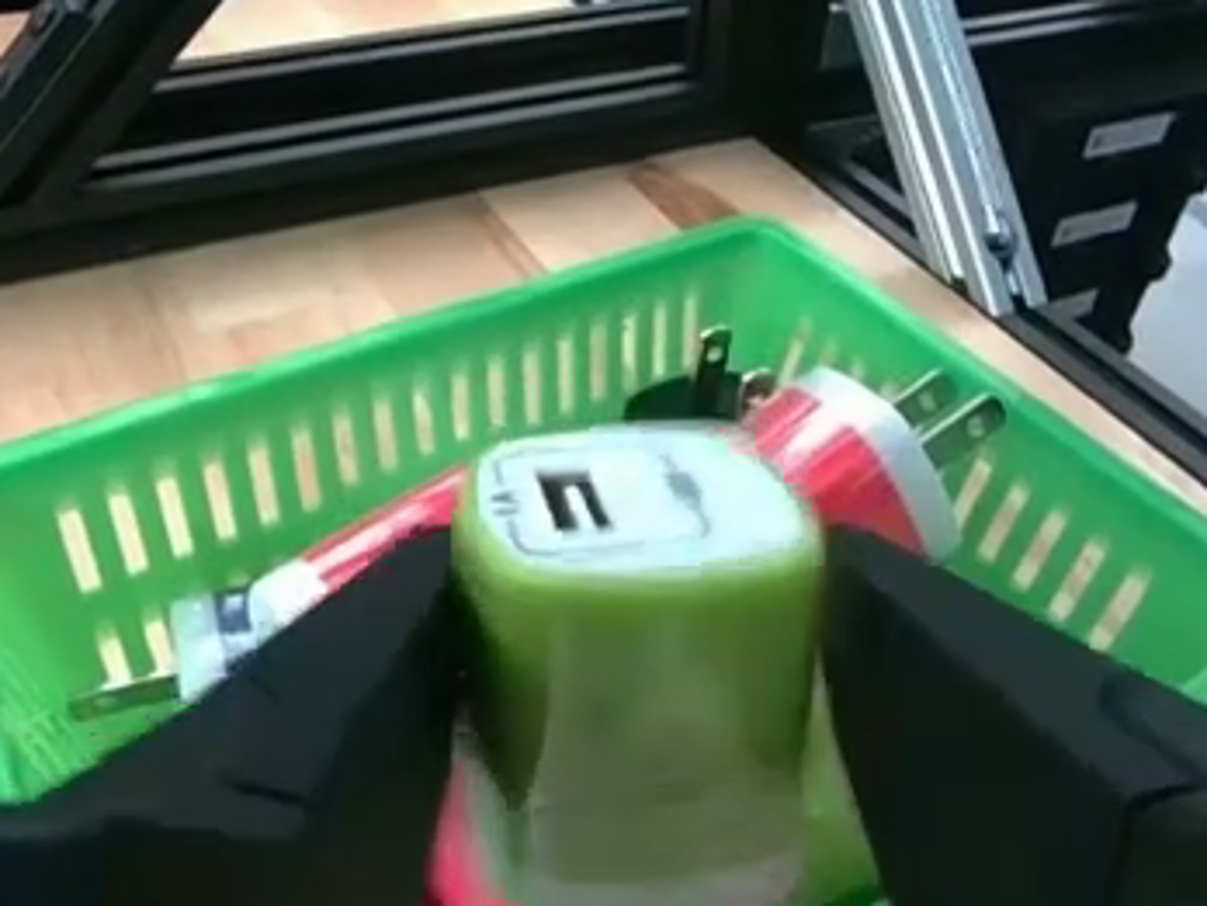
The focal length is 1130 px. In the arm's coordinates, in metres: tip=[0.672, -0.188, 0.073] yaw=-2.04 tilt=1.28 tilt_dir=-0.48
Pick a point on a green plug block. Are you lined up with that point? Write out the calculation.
Green plug block: at (639, 605)
Spot straight below the gripper: (647, 563)
Error right in the picture ≈ -0.003 m
Error up in the picture ≈ -0.020 m
Picture right, in the arm's axes = (cos(yaw), sin(yaw)) = (cos(-2.04), sin(-2.04)) = (-0.452, -0.892)
Picture up, in the arm's axes = (-sin(yaw), cos(yaw)) = (0.892, -0.452)
Move = error right × picture right + error up × picture up = -0.003 × (-0.452, -0.892) + (-0.020) × (0.892, -0.452) = (-0.016, 0.012) m
Target = tip + move = (0.672, -0.188) + (-0.016, 0.012) = (0.656, -0.176) m
Length of the move = √((-0.016)² + 0.012²) = 0.02000 m
Lined up (within 0.02 m)? 0.02000 ≥ 0.02, so no
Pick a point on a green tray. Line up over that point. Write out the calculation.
Green tray: at (53, 515)
Spot straight below the gripper: (647, 563)
Error right in the picture ≈ -0.075 m
Error up in the picture ≈ 0.033 m
Picture right, in the arm's axes = (cos(yaw), sin(yaw)) = (cos(-2.04), sin(-2.04)) = (-0.452, -0.892)
Picture up, in the arm's axes = (-sin(yaw), cos(yaw)) = (0.892, -0.452)
Move = error right × picture right + error up × picture up = -0.075 × (-0.452, -0.892) + 0.033 × (0.892, -0.452) = (0.063, 0.052) m
Target = tip + move = (0.672, -0.188) + (0.063, 0.052) = (0.735, -0.136) m
Length of the move = √(0.063² + 0.052²) = 0.082 m
Lined up already (within 0.02 m)? 0.082 ≥ 0.02, so no
